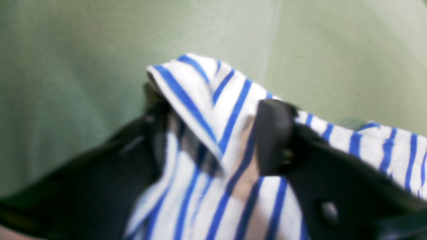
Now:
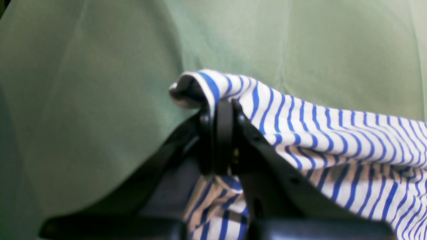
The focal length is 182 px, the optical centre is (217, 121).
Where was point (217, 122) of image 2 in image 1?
moved
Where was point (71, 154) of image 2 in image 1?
out of view
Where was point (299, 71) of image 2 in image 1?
hidden
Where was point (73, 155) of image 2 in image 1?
out of view
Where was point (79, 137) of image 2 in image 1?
out of view
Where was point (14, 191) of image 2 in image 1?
out of view
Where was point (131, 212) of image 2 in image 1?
on the gripper
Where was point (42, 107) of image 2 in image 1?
out of view
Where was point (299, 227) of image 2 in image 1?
on the gripper
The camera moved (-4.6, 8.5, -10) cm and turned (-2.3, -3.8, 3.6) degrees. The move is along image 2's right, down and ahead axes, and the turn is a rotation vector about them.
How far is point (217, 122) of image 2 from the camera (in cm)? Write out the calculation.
Match in image 1: it moved, so can't triangulate
Estimated depth: about 10.1 cm
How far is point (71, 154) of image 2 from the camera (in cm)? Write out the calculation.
Match in image 1: out of view, so can't triangulate
Estimated depth: about 17.9 cm
